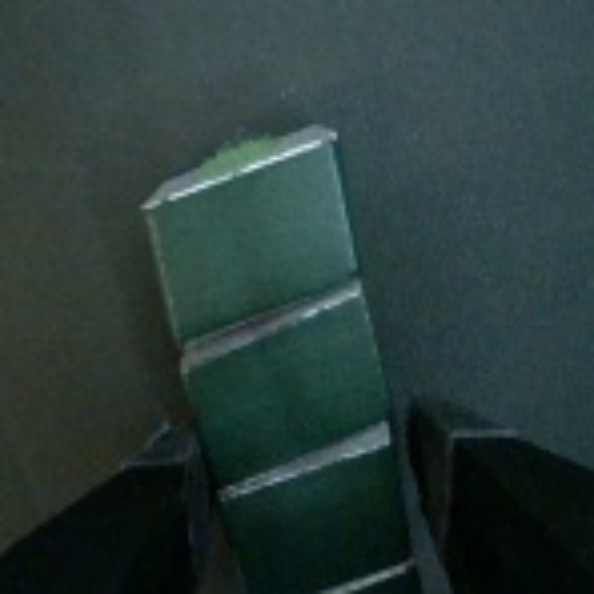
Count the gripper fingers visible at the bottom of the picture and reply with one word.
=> Two
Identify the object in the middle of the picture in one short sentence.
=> It is a tilted stack or row of dark green blocks with pale, shiny edges.
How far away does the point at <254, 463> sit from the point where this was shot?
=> 0.127 meters
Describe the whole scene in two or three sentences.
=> A tilted column of dark green, block-like segments with pale edges extends up from the bottom of a dim, blurry picture, with a lighter green patch at its top. Dark gripper fingers sit on either side of its lower part. The background is a plain, dark greyish surface.
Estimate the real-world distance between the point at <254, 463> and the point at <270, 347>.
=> 0.019 meters
